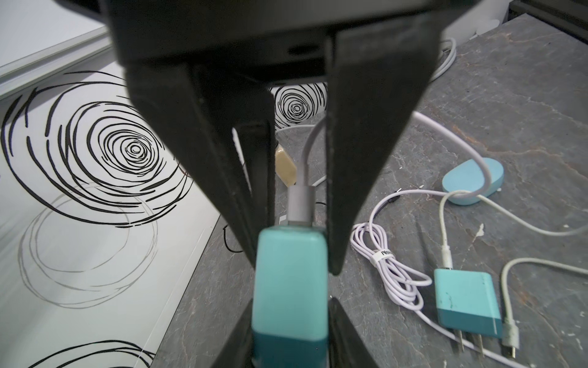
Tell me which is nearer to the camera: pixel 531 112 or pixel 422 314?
pixel 422 314

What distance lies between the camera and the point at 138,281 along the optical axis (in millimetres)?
421

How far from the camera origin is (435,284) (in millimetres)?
191

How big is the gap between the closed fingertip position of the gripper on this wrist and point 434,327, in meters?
0.18

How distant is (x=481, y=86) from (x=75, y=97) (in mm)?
738

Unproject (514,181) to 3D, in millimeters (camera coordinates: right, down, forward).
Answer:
(251, -6, 233)

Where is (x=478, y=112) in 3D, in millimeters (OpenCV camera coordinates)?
(283, -105, 311)

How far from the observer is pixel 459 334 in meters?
0.18

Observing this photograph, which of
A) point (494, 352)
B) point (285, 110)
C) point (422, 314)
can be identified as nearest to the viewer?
point (494, 352)

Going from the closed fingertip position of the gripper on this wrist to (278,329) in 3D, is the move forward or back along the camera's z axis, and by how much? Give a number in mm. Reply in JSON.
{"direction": "back", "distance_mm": 29}

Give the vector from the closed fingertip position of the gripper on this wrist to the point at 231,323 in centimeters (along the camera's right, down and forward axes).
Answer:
(-9.7, 15.4, 23.3)

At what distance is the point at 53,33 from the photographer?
1.280 feet

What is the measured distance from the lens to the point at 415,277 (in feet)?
0.75

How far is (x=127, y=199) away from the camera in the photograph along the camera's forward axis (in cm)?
43.8

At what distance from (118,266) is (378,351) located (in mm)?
469

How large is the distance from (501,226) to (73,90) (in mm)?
706

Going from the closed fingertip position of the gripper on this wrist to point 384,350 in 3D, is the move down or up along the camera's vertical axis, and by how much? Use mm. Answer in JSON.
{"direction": "down", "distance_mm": 104}

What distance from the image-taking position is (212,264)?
0.45 m

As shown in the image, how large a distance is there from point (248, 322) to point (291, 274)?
0.083 feet

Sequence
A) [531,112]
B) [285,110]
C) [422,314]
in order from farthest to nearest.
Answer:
[285,110], [531,112], [422,314]

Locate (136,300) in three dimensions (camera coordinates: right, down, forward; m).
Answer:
(-0.311, 0.213, 0.410)

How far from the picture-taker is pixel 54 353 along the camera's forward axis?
1.043 ft

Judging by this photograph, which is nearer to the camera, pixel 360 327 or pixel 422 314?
pixel 422 314

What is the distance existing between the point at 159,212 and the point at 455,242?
0.55 metres

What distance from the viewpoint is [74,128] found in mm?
392

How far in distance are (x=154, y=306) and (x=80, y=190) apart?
25.6 centimetres

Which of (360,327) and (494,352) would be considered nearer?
(494,352)
